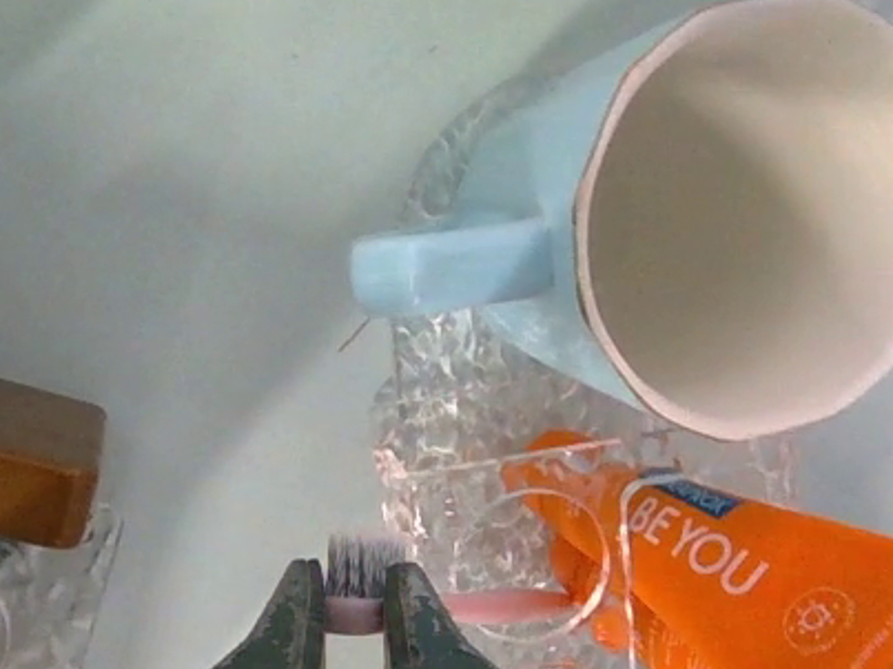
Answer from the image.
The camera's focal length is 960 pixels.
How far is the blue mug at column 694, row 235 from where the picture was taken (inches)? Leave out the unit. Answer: 9.5
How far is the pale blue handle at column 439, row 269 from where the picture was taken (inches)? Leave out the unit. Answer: 7.0
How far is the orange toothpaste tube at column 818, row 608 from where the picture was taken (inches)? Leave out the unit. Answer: 7.4
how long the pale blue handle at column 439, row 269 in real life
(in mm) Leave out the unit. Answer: 38
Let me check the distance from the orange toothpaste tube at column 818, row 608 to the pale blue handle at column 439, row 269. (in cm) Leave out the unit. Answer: 10.1
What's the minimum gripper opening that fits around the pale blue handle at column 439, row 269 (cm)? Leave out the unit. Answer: 1.5
